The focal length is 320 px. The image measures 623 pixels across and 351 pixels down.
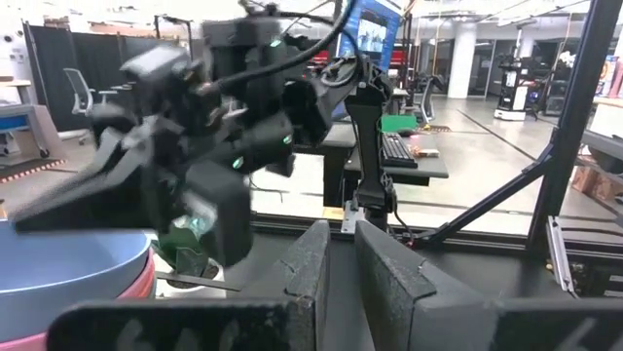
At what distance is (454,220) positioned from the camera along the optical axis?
2.406 ft

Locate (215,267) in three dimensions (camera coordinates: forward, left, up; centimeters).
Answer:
(54.5, 17.1, -15.4)

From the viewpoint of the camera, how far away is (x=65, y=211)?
0.182 m

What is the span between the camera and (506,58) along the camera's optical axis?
194.88 inches

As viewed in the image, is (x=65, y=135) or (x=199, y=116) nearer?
(x=199, y=116)

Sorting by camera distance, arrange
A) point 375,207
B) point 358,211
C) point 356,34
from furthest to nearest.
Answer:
point 356,34 > point 358,211 > point 375,207

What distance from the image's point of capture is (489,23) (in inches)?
189.19

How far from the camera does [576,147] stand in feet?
2.017

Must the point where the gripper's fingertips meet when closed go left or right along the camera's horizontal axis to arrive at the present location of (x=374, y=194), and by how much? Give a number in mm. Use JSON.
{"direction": "right", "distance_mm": 122}

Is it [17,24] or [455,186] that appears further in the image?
[17,24]

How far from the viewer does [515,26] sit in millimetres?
4763

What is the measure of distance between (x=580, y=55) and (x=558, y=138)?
0.509 ft

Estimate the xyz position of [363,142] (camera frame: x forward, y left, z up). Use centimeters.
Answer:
(61.7, -9.6, 7.0)

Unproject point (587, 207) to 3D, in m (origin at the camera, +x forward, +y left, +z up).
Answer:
(2.823, -2.471, -0.257)

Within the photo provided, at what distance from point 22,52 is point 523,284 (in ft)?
19.515

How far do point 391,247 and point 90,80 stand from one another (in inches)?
226.54

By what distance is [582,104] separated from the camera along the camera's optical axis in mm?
589

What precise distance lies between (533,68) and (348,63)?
225.93 inches

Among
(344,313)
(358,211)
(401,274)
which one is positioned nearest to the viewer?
(401,274)

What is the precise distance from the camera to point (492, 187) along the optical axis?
3.317 meters

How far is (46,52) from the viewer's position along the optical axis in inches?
169.08

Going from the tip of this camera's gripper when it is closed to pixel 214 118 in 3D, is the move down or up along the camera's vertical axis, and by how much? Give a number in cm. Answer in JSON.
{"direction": "up", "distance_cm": 6.2}

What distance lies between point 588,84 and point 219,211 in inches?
28.13

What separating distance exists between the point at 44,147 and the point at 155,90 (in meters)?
5.119

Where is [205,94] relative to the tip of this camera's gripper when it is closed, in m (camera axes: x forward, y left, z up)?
(0.096, 0.081, 0.074)

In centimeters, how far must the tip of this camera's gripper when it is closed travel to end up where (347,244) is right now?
66.3

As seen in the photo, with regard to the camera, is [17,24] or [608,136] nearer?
[608,136]
